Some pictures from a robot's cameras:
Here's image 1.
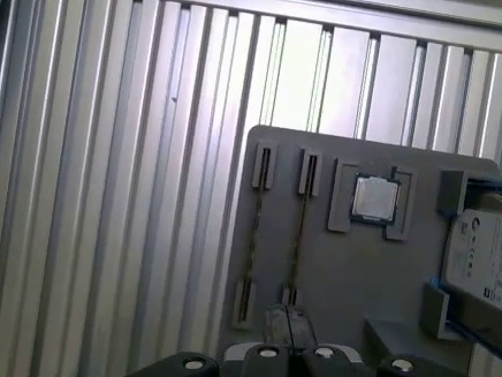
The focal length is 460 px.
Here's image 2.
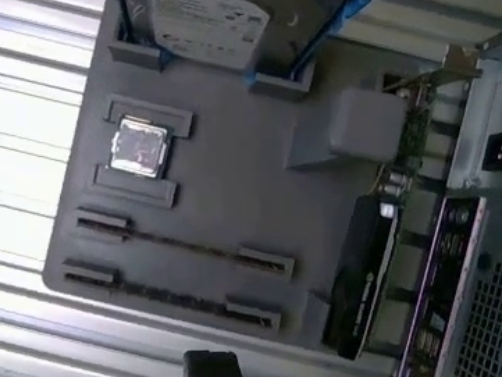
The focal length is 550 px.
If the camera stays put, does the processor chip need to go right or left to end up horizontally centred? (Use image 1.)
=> left
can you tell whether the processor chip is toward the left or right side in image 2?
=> left
